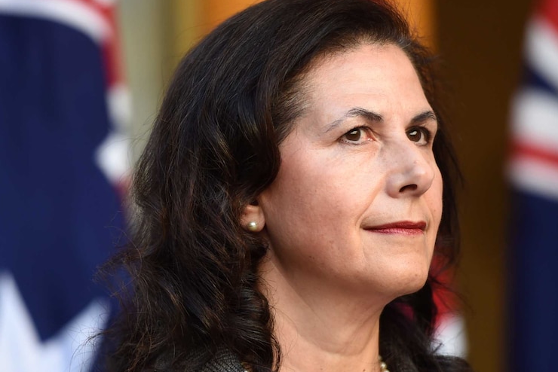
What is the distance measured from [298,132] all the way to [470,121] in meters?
4.37

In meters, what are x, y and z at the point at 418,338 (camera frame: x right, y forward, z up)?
(0.35, 4.28, -0.38)

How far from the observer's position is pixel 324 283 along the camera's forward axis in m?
3.58

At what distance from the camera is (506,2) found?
25.4 feet

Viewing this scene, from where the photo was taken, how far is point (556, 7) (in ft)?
19.7

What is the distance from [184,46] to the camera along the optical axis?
660 centimetres

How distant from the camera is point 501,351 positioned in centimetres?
670

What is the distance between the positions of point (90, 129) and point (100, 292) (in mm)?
486

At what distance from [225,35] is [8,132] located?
1.23m

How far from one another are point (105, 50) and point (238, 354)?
1.94 meters

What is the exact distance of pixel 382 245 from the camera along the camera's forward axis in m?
3.46

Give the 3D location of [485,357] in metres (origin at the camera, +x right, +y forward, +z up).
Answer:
(0.94, 7.81, -0.78)

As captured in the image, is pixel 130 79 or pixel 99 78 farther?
pixel 130 79

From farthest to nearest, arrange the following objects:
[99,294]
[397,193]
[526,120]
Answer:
1. [526,120]
2. [99,294]
3. [397,193]

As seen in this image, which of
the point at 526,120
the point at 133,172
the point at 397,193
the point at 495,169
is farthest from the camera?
the point at 495,169

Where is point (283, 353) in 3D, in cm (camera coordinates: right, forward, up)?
(1, 364, -36)

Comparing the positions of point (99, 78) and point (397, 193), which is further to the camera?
point (99, 78)

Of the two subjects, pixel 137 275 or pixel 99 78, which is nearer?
pixel 137 275

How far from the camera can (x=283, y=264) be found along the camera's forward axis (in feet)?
12.1

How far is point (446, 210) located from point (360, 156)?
924mm

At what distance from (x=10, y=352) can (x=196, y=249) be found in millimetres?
1290

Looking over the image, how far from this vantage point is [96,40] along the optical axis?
519 centimetres

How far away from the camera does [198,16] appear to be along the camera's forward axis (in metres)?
6.28
